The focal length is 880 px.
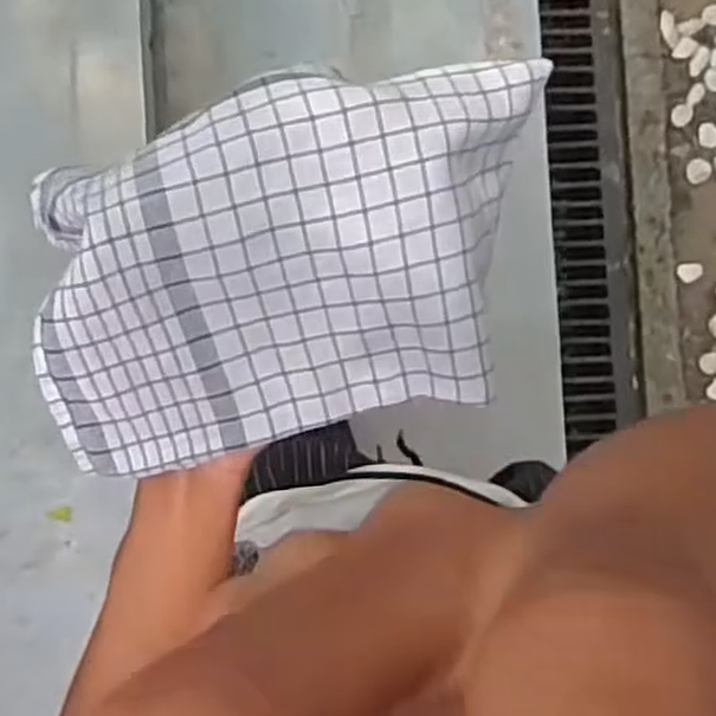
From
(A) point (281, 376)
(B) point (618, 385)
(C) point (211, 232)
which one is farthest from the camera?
(B) point (618, 385)

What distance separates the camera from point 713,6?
1.91m

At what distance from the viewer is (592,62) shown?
189.2cm

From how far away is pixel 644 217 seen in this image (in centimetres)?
185.7

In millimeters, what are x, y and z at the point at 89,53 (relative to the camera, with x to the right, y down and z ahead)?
(-375, -424, 1228)

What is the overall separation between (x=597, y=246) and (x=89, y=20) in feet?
3.67

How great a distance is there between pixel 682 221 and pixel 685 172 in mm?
102

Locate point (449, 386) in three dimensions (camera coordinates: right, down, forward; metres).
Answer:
(0.041, 0.013, 0.404)

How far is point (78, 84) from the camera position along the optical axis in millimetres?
1223

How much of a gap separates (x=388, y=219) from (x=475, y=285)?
0.05 metres

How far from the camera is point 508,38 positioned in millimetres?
1589

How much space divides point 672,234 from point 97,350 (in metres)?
1.70

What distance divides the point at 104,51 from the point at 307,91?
97.5 cm

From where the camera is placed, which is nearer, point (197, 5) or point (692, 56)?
point (197, 5)

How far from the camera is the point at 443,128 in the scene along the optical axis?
374 mm

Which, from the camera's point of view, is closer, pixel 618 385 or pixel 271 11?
pixel 271 11

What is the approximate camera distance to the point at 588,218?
1.91 metres

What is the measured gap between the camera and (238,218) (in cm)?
36.7

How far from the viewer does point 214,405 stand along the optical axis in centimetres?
40.1

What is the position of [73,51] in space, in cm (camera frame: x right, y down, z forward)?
(-39.5, -42.6, 122.4)

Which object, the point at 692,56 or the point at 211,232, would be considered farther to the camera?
the point at 692,56

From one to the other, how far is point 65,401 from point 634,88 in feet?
5.68

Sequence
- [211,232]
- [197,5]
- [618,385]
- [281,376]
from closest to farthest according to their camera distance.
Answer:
[211,232] < [281,376] < [197,5] < [618,385]
